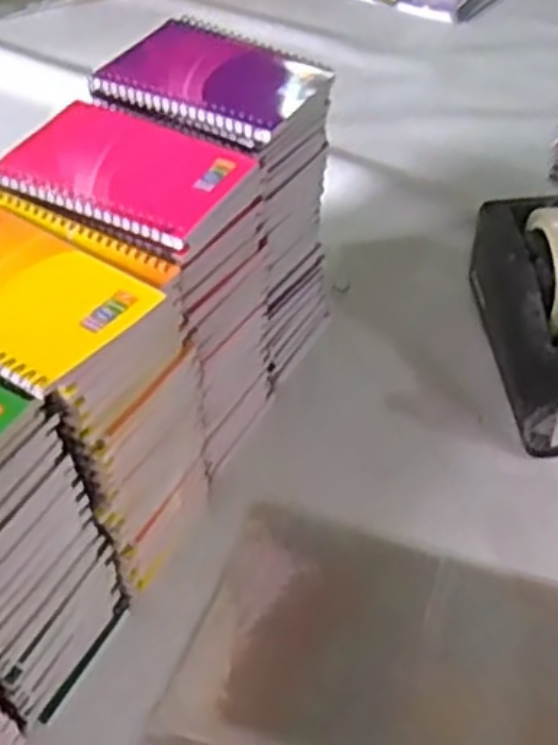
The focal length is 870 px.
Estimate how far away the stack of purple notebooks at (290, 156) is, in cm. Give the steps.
Edge pixels: (139, 39), (321, 325)
Physical span ≈ 25.0 cm
Span in the image = sqrt((321 - 139)^2 + (325 - 39)^2) = 339 px
Distance = focal length * physical span / span in the image = 870 * 25.0 / 339 = 64.2 cm
